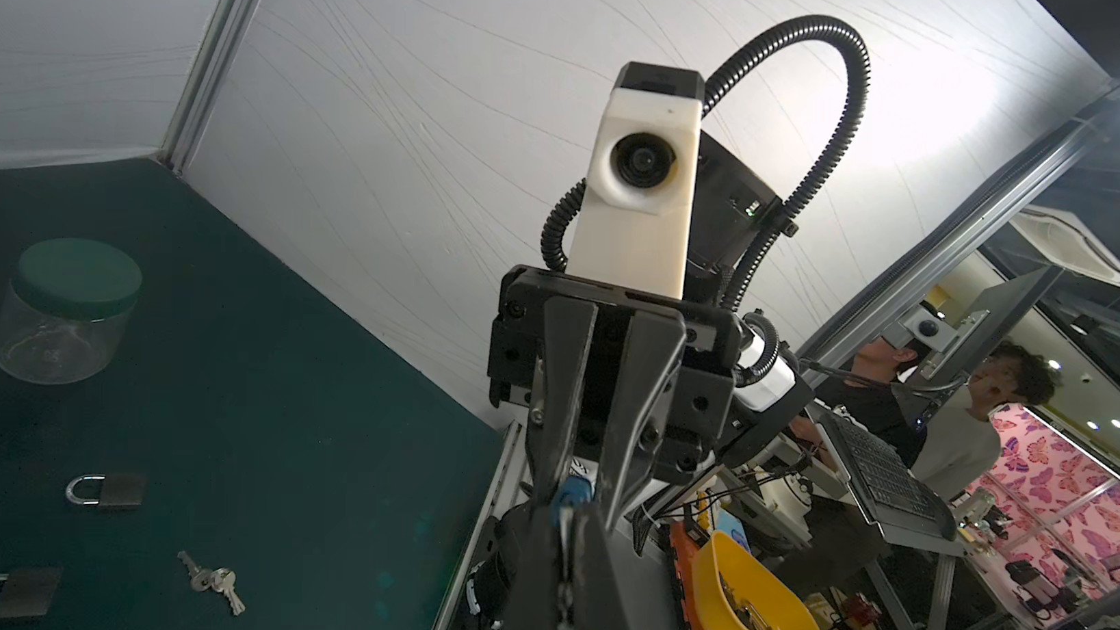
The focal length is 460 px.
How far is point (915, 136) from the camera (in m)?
0.636
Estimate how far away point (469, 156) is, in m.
0.730
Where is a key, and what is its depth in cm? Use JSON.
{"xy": [221, 580], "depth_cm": 41.3}
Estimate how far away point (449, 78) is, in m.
0.704
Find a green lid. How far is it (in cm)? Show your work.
Pixel: (80, 281)
Opposite edges: (69, 318), (86, 239)
Span in the image = √((86 - 69)² + (318 - 239)²) = 81 px
Physical span ≈ 7.7 cm
Depth = focal length × physical span / span in the image = 460 × 7.7 / 81 = 43.7 cm
